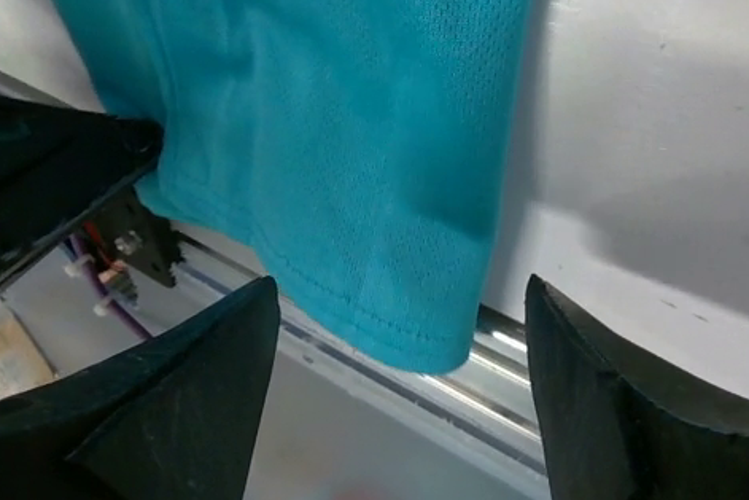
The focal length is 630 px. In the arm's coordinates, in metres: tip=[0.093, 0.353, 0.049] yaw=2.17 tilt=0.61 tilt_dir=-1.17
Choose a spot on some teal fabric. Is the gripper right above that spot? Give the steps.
Teal fabric: pixel (307, 3)
Where the gripper would land: (442, 247)
Offset right in the picture ≈ -0.045 m
Offset up in the picture ≈ 0.050 m
Picture right, in the arm's axes = (cos(yaw), sin(yaw)) = (cos(2.17), sin(2.17)) = (-0.564, 0.826)
Picture up, in the arm's axes = (-sin(yaw), cos(yaw)) = (-0.826, -0.564)
Move = offset right · picture right + offset up · picture up = -0.045 · (-0.564, 0.826) + 0.050 · (-0.826, -0.564) = (-0.016, -0.065) m
Target = tip + move = (0.093, 0.353) + (-0.016, -0.065) = (0.077, 0.288) m
Distance to move = √((-0.016)² + (-0.065)²) = 0.067 m
Lined up (within 0.02 m)? 0.067 ≥ 0.02, so no
